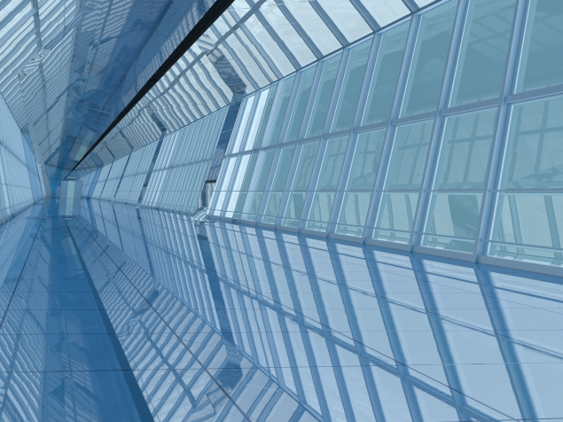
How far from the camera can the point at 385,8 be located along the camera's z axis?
1419cm

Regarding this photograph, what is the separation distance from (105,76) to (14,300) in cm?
1506

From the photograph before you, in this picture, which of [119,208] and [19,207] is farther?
[119,208]

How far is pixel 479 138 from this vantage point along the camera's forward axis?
38.4 metres

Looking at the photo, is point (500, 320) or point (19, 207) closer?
point (500, 320)

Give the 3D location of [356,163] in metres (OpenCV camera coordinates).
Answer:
(3.36, -2.07, 35.18)

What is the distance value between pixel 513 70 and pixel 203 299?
7.07 meters

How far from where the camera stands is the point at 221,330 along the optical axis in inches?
200

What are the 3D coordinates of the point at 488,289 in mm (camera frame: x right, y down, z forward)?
(1938, 658, 7960)

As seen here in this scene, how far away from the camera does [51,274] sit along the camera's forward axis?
7927 millimetres

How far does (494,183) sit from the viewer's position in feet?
37.6

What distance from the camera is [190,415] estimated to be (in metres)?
3.20

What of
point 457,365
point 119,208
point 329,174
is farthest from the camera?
point 119,208

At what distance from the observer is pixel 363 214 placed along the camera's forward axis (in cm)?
3439

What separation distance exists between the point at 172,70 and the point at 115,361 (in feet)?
47.3

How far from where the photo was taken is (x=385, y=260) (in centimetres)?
1123

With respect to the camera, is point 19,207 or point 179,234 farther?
point 19,207

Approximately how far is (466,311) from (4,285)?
377 cm

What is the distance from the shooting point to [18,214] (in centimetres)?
2340

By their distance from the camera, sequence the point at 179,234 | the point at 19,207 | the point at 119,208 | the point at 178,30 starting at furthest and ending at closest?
the point at 119,208, the point at 19,207, the point at 179,234, the point at 178,30

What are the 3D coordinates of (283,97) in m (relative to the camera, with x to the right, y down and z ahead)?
(0.17, -5.87, 41.78)

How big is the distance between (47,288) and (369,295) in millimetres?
2722

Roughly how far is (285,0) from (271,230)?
342 inches
